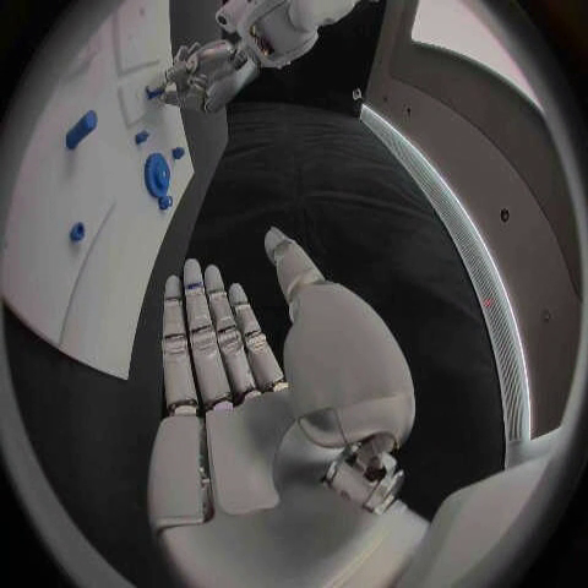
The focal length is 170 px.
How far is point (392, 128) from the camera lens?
1294mm

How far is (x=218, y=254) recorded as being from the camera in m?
0.719

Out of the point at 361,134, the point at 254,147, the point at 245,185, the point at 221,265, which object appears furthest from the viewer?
the point at 361,134

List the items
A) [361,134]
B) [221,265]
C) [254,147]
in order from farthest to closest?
[361,134] > [254,147] > [221,265]

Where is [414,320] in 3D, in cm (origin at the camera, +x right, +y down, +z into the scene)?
(59.5, 10.3, 64.2)

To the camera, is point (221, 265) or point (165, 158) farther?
point (221, 265)

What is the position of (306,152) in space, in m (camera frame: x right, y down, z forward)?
(0.139, -0.897, 1.120)

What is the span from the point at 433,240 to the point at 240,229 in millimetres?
1233

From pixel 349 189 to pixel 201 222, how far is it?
0.924 m

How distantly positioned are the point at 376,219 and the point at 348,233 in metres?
0.244

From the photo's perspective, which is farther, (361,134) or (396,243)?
(361,134)

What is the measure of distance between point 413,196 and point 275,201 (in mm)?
1121

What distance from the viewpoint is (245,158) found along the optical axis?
3.449ft

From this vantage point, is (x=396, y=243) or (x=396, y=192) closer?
(x=396, y=243)

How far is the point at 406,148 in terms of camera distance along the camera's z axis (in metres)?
1.179

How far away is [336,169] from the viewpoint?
1.043 meters

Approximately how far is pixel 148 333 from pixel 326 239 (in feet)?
2.456

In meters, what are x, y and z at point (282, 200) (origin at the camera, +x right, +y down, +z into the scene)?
(-0.039, -0.420, 0.868)

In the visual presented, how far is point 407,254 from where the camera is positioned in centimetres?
78.3

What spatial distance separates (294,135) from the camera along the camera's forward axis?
1255 millimetres

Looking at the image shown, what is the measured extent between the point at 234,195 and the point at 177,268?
71.4 centimetres

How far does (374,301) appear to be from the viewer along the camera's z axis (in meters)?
0.664

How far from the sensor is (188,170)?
30.0 cm
